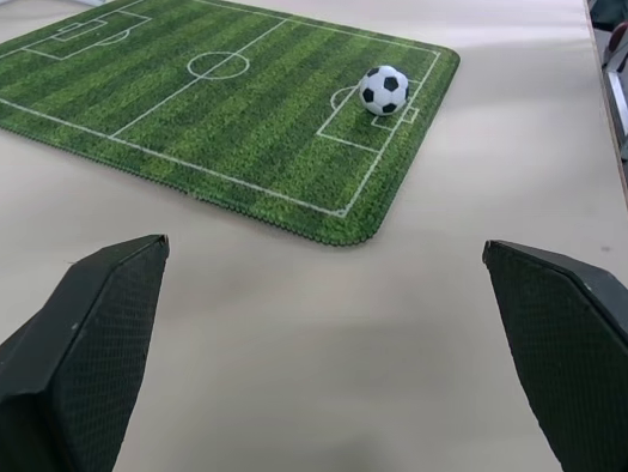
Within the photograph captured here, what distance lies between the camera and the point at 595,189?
20.1cm

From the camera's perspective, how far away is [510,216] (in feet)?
0.597

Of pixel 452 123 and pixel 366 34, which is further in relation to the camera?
pixel 366 34

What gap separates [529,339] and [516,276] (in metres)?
0.012

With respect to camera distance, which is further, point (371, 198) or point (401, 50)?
point (401, 50)

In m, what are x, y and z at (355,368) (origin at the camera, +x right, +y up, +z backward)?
(0.011, -0.035, -0.125)

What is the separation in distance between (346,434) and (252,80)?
0.611 ft

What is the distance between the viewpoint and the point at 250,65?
0.841 feet

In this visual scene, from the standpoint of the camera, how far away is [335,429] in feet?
0.371

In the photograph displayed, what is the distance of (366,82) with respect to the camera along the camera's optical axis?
0.216m

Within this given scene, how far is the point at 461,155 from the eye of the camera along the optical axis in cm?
20.7

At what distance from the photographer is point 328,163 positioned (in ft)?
0.633

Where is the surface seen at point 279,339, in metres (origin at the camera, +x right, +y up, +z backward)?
(-0.010, -0.028, -0.130)

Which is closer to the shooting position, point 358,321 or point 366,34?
point 358,321

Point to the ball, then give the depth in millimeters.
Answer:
[384,90], 213 millimeters

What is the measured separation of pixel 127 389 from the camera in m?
0.076

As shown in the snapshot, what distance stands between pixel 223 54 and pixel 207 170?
113mm

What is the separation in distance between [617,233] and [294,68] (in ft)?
0.564
